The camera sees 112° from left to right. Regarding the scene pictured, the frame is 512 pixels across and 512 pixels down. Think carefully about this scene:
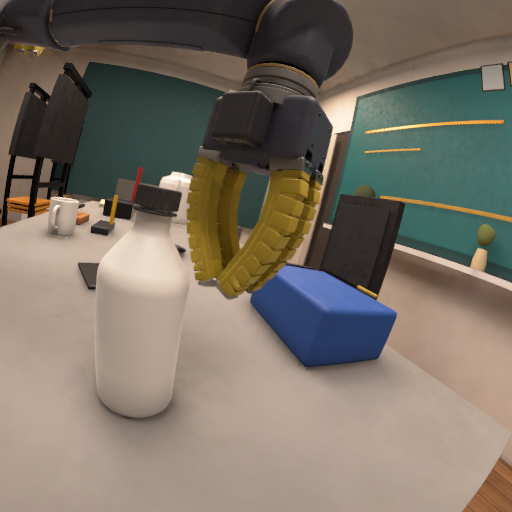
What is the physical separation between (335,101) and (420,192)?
2.084 meters

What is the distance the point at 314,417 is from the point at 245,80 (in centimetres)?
31.5

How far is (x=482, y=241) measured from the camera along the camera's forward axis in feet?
3.728

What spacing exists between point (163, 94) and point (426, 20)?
3546 mm

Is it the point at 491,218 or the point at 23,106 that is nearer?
the point at 491,218

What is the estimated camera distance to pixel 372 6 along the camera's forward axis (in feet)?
4.416

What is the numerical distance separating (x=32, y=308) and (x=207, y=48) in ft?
1.176

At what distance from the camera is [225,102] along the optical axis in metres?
0.157

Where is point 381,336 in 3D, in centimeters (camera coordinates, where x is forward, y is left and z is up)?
(36.1, -19.5, -12.5)

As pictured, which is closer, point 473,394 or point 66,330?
point 66,330

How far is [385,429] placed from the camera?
0.215 m

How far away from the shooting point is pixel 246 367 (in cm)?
29.4

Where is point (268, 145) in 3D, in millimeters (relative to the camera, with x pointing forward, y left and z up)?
(166, -8, 75)

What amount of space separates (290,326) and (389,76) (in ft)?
10.132

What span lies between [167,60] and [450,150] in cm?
405.1

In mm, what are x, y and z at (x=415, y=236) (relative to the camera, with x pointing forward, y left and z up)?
(1767, -1237, 151)

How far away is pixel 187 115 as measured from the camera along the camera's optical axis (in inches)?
138.10

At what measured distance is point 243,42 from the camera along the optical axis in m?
0.168

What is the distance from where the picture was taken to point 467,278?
53.74 inches

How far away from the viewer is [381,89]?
219.8 centimetres

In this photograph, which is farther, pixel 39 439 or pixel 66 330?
pixel 66 330

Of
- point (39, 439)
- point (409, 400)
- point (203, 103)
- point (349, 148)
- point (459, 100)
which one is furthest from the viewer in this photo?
point (203, 103)

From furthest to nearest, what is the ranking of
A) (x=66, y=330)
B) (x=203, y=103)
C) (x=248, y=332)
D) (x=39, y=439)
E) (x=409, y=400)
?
(x=203, y=103), (x=248, y=332), (x=409, y=400), (x=66, y=330), (x=39, y=439)
